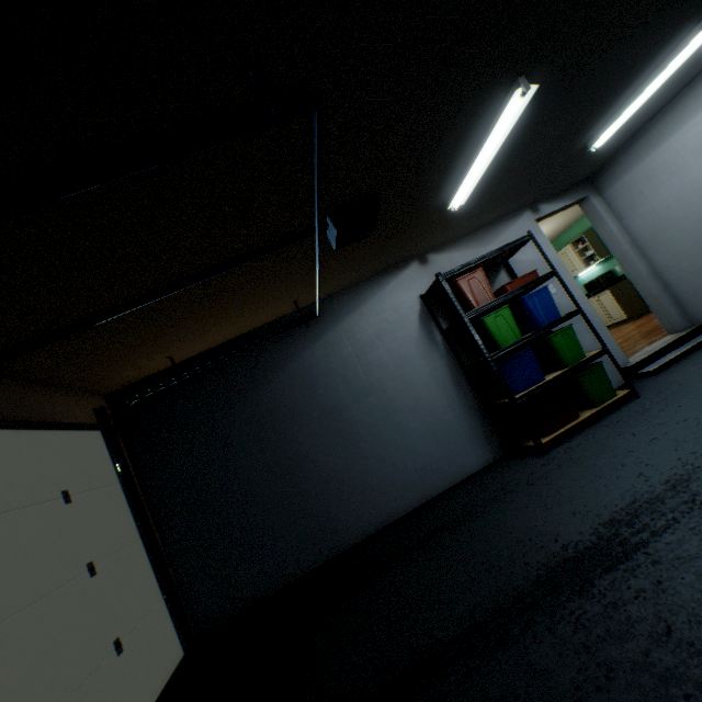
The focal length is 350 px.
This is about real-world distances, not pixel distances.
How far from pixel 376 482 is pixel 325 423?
0.80 m

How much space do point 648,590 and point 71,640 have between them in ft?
9.56

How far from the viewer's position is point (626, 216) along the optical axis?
4527mm

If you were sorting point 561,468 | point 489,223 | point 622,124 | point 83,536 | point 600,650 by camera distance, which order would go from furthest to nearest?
1. point 489,223
2. point 622,124
3. point 561,468
4. point 83,536
5. point 600,650

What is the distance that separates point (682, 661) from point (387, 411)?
9.26 feet

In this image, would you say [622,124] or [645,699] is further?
[622,124]

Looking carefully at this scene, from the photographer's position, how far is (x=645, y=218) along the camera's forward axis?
4.34 metres

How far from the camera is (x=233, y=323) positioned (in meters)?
3.47

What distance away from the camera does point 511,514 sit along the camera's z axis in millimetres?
2482

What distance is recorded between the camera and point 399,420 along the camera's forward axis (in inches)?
150

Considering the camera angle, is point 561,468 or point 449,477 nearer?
point 561,468

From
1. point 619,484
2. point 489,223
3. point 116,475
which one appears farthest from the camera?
point 489,223

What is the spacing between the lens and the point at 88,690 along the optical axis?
6.42 feet

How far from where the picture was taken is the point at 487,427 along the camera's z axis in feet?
12.7

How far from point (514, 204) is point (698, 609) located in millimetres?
4139

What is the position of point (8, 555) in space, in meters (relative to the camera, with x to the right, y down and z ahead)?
(-1.83, 1.10, 1.88)

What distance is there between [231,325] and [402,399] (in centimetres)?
196

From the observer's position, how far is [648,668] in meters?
1.11

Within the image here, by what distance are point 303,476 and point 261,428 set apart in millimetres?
657

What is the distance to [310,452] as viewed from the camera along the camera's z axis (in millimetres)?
3654

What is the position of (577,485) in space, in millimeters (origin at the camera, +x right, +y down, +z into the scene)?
(1560, 926, 2418)

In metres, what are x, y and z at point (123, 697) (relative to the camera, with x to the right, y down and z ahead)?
(-1.39, 2.12, 2.15)

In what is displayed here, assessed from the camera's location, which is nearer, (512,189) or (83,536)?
(83,536)
